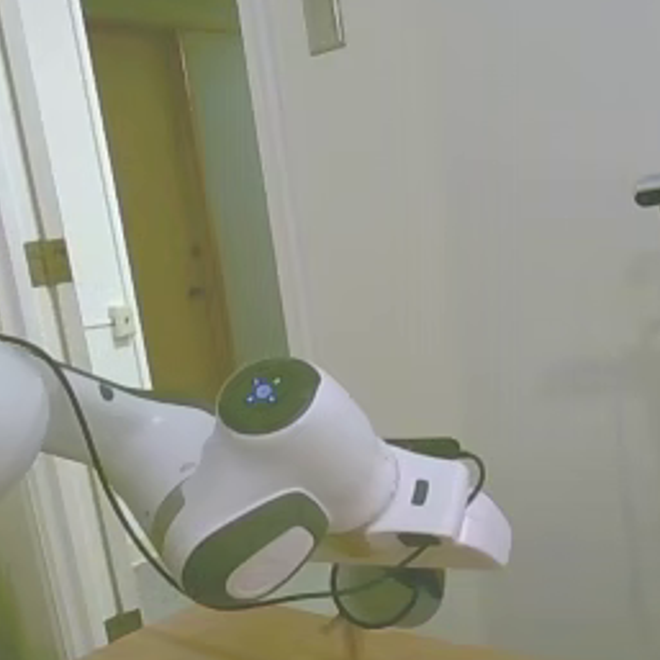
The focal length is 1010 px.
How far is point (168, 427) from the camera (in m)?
0.73
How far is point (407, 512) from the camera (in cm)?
75.5
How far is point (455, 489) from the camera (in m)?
0.76
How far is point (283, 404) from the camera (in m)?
0.66
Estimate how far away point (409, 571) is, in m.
0.88
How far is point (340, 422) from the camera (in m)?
0.68
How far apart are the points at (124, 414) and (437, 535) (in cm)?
24.2
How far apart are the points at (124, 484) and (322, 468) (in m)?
0.16
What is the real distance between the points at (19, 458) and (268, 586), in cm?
22.4
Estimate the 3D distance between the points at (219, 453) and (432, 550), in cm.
21.8
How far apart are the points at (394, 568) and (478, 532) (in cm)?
13.5
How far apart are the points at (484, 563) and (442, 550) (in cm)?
3.5
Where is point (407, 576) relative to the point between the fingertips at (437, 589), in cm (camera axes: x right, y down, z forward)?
-3.0, -1.6, -4.6
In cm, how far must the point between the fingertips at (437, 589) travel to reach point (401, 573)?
6.4
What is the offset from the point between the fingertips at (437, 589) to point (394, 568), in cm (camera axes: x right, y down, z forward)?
-4.2, -2.4, -5.7
